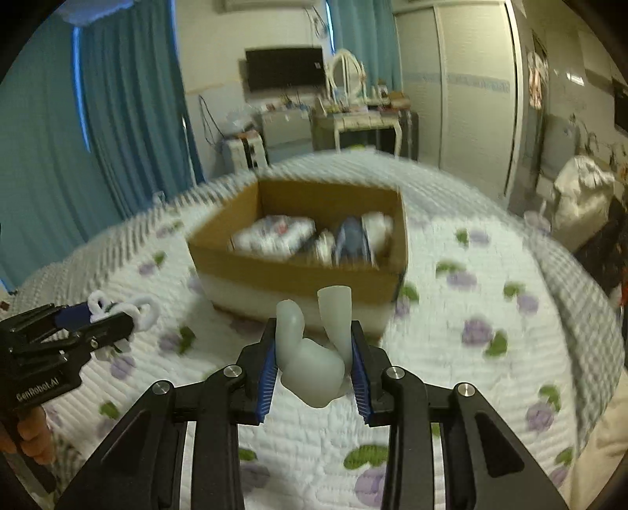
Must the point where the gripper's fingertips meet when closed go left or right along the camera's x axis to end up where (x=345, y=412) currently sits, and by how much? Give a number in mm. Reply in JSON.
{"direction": "right", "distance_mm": 29}

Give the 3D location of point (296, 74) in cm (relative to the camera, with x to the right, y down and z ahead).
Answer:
(-14.8, -171.0, 169.7)

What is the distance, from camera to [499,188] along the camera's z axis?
164.6 centimetres

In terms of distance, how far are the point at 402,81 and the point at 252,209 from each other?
2867 mm

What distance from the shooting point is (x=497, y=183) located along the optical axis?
1644 millimetres

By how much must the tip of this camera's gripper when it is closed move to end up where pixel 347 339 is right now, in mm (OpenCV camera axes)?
(14, -3, -27)

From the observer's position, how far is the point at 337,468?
14.8cm

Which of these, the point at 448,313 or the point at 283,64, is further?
the point at 283,64

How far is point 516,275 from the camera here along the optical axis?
280mm

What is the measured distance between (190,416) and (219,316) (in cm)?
24.1

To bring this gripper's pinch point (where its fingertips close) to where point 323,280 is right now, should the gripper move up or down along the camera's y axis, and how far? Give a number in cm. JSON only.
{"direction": "up", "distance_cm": 2.2}

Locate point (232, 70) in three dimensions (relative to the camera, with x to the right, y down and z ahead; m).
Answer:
(-0.696, -1.654, 1.502)

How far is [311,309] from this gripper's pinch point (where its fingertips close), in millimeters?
101

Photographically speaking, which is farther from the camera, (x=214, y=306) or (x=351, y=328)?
(x=214, y=306)

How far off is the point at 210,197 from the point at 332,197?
324 millimetres

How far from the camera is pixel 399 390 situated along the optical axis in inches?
2.73

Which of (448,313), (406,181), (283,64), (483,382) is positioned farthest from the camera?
(283,64)

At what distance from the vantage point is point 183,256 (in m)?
0.381

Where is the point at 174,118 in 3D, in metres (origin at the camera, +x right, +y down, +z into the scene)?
(-1.210, -1.266, 1.582)

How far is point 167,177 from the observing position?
1794 mm

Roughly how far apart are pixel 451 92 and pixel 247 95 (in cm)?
191.2

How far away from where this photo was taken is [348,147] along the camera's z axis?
2139 millimetres

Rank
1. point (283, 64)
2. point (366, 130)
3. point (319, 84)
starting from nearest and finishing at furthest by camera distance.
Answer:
point (283, 64), point (319, 84), point (366, 130)

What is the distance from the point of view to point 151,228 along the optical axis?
46.4 centimetres

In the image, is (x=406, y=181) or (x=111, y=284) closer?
(x=111, y=284)

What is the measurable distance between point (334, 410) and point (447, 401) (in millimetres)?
162

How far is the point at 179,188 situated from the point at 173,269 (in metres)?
1.970
